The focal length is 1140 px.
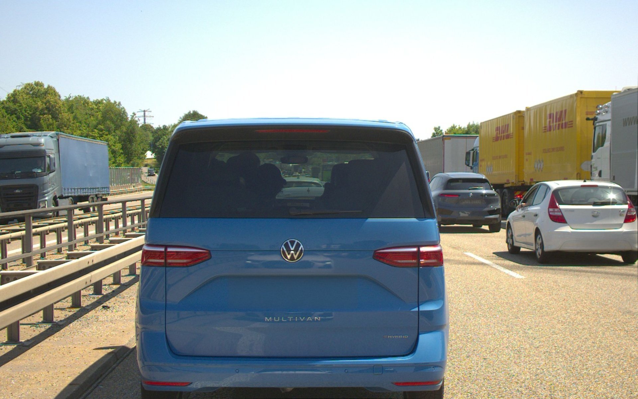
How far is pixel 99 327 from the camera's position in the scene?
10.9 metres

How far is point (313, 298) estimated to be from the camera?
21.1 ft

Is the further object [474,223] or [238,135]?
[474,223]

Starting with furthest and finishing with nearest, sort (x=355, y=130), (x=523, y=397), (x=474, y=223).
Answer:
1. (x=474, y=223)
2. (x=523, y=397)
3. (x=355, y=130)

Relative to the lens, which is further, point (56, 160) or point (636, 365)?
point (56, 160)

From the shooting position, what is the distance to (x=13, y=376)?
819 cm

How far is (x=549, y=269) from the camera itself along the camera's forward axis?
1891 cm

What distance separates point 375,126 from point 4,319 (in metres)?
2.90

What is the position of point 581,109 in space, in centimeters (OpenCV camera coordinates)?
(780, -252, 3358)

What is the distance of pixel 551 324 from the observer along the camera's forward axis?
11873 millimetres

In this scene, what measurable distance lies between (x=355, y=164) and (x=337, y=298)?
2.49 feet

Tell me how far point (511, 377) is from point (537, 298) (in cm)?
584

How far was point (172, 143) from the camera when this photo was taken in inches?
253

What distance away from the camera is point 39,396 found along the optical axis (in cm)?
754

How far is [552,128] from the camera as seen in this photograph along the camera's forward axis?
123 ft

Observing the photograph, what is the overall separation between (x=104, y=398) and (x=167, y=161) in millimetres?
2157

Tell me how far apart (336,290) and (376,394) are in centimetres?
61

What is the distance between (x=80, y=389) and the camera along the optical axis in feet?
25.5

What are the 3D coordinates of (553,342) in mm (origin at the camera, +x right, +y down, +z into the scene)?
(2223, 1371, 10722)

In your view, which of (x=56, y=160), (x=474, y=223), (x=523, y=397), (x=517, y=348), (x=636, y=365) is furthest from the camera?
(x=56, y=160)

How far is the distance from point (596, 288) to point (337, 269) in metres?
10.2

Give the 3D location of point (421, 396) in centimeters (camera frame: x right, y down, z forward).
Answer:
(58, 111, 635)

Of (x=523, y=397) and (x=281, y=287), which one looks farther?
(x=523, y=397)
